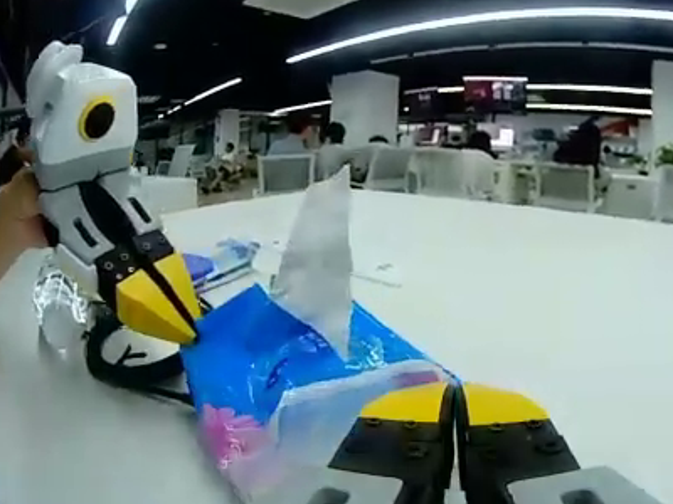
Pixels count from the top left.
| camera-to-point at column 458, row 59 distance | 4.08 m |
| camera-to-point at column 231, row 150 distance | 4.91 m |
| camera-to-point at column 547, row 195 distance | 2.39 m |
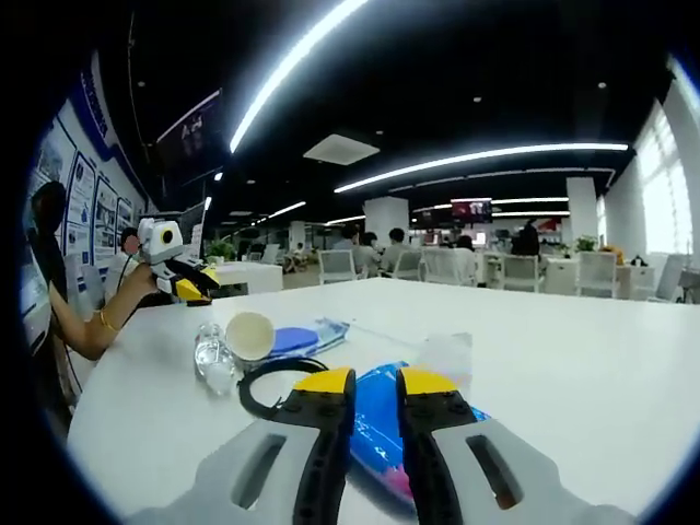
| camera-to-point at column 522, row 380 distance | 0.24 m |
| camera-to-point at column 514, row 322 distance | 0.47 m |
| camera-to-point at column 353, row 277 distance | 2.87 m |
